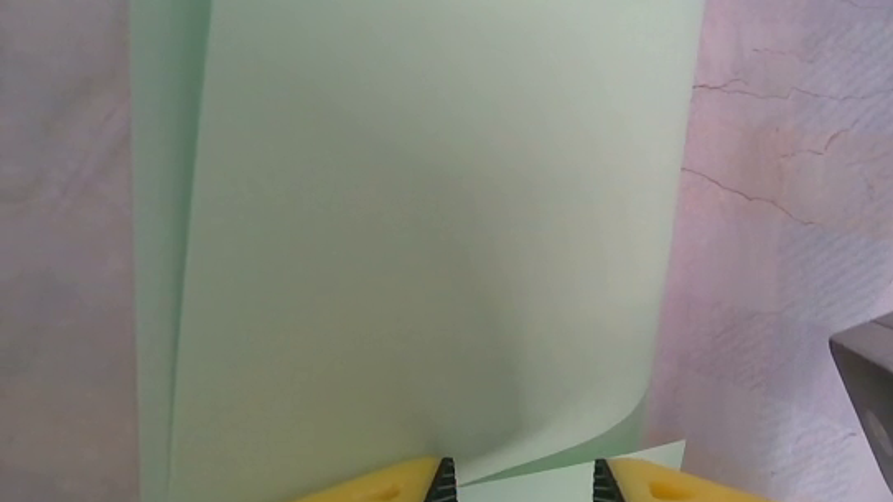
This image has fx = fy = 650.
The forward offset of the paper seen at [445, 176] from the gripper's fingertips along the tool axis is 15 millimetres.
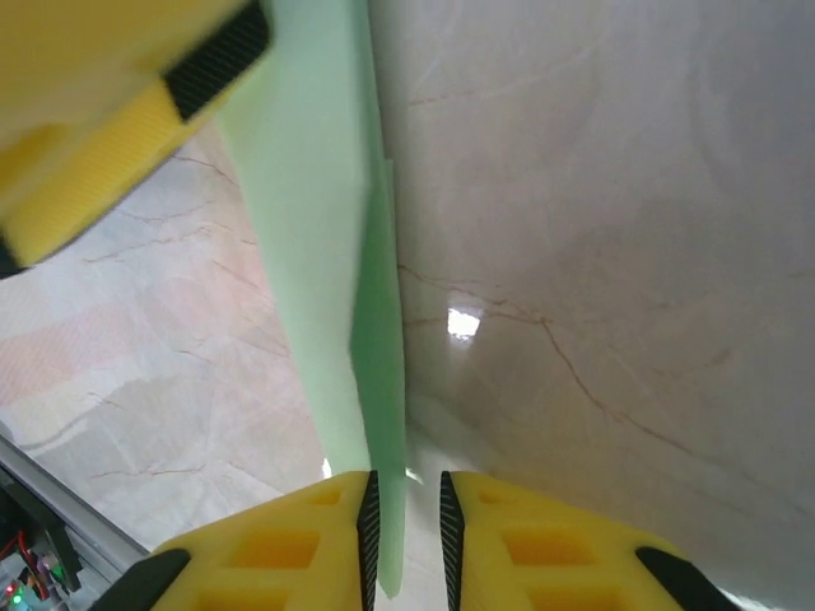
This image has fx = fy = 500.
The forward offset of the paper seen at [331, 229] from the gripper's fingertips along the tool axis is 24 millimetres.
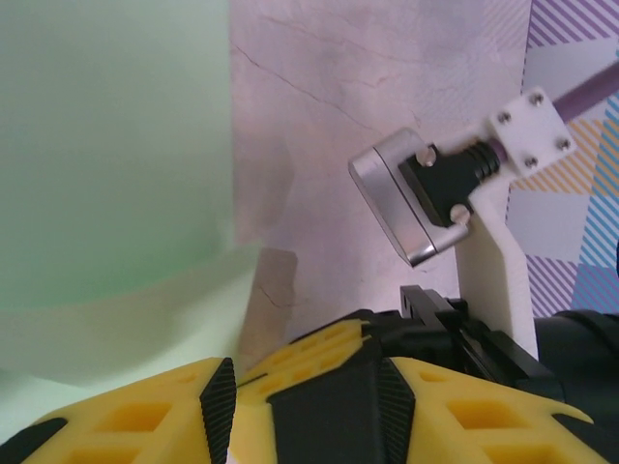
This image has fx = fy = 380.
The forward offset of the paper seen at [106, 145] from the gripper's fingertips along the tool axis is 32 millimetres.
